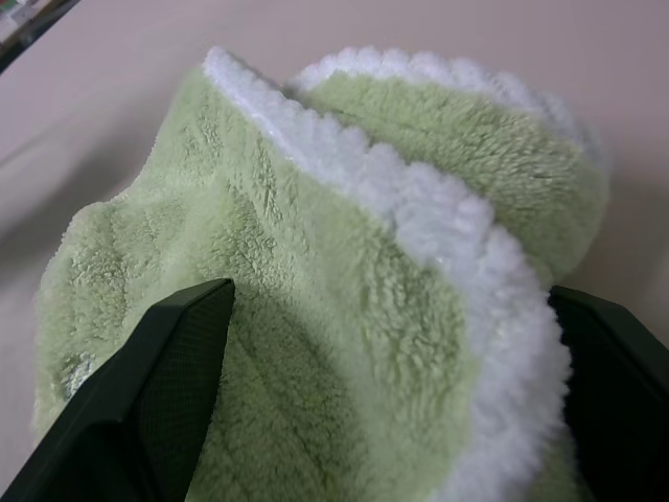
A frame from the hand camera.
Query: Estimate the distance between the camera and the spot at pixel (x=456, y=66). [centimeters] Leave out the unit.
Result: 8.7
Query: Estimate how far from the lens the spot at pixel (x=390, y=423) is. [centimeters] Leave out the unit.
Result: 6.7
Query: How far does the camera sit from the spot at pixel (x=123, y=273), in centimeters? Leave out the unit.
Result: 11.7
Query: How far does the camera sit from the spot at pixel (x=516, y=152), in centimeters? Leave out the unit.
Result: 7.6
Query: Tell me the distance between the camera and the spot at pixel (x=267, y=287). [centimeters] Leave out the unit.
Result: 9.6
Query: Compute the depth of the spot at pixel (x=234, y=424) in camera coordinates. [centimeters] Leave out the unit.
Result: 8.2
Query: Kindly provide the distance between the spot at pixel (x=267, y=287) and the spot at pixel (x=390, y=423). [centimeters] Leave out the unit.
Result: 4.3
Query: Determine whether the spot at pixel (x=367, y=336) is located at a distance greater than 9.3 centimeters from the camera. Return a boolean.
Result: false
